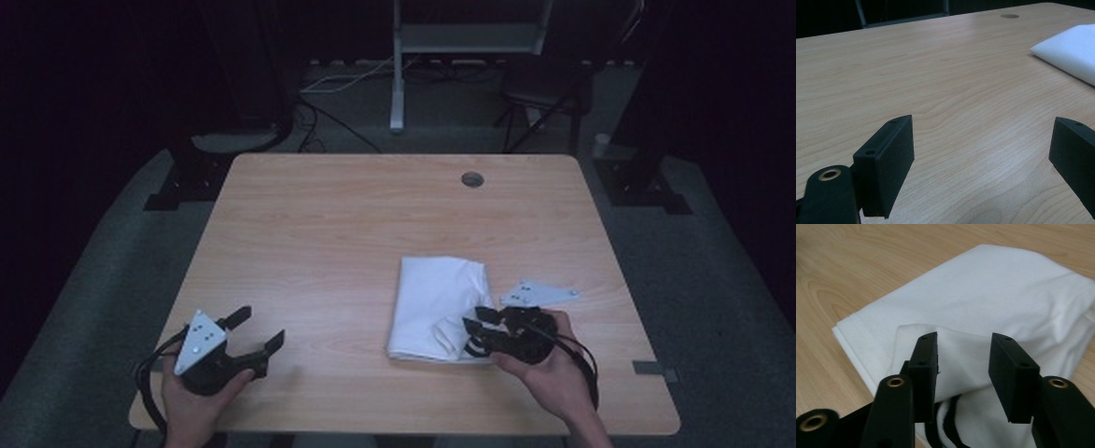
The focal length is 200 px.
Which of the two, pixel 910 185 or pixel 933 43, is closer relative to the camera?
pixel 910 185

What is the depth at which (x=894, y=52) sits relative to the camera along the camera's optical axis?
0.347 m

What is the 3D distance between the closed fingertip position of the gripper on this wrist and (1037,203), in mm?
68

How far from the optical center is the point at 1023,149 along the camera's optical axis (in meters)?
0.163

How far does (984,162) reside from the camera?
155 millimetres

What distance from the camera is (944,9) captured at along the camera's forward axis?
1755mm

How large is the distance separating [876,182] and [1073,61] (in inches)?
10.66

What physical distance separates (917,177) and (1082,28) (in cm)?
31.7

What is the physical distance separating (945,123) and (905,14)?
1857 mm

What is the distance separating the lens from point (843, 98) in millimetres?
241

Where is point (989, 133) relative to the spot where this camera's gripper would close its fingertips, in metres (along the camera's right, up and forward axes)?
(0.020, -0.012, 0.068)

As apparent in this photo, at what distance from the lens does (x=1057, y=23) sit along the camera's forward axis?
449 mm

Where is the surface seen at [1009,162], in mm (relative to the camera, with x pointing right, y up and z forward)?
(50, -39, 153)

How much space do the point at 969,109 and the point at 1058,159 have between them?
127mm

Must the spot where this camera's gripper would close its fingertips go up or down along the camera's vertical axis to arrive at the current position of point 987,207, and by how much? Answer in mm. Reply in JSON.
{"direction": "down", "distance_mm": 54}

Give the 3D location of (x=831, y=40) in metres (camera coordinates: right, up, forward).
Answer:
(-0.219, 0.139, 0.411)

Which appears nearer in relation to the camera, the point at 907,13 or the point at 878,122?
the point at 878,122

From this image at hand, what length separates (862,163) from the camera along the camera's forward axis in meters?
0.066

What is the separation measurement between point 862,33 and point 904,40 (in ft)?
0.382

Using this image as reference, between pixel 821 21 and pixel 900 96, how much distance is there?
166.1 centimetres

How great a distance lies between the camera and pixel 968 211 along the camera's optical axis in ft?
0.415

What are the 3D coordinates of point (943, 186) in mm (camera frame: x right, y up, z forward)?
(-1, -52, 142)

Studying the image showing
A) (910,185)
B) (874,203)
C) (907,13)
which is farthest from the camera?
(907,13)

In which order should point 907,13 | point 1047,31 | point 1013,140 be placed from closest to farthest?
1. point 1013,140
2. point 1047,31
3. point 907,13

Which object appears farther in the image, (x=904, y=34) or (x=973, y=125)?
(x=904, y=34)

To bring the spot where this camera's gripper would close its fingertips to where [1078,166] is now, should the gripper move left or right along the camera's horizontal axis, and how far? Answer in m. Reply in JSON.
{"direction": "right", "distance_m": 0.032}

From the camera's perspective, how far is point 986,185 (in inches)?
5.52
